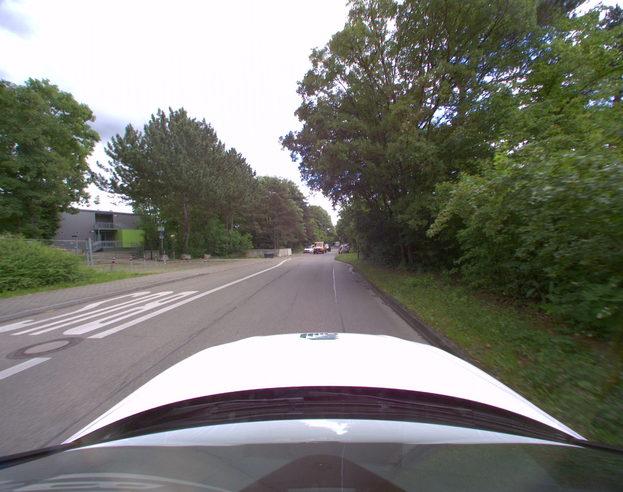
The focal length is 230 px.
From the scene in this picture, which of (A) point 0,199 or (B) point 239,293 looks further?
(A) point 0,199

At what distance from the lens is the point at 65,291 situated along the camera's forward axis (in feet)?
25.8

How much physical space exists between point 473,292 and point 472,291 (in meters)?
0.06

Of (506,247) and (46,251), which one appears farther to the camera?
(46,251)

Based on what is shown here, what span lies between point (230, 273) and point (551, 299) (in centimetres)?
1353

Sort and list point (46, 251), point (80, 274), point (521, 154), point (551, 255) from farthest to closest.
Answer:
point (80, 274), point (46, 251), point (551, 255), point (521, 154)

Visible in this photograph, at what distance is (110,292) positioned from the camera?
7.62 m

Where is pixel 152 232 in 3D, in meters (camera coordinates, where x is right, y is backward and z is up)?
(-24.43, -34.86, 1.75)

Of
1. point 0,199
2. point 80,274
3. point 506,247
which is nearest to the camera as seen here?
point 506,247

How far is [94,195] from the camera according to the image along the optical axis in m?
32.7

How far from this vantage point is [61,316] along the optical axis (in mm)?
5399

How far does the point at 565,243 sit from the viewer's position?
3086mm

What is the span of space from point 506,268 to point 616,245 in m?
1.85

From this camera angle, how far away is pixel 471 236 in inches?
202

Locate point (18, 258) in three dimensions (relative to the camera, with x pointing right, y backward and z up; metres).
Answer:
(-10.34, -8.11, -0.46)

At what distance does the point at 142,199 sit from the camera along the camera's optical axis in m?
21.8

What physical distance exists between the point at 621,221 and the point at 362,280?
7.86 m

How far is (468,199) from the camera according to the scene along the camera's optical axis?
120 inches

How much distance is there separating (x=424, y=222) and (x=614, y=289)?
4.11 meters

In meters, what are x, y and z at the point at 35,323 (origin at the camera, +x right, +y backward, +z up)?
(-5.87, -4.89, -1.63)

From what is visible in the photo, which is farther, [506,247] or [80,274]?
[80,274]

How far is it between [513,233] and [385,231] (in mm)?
7630

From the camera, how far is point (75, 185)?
1091 inches
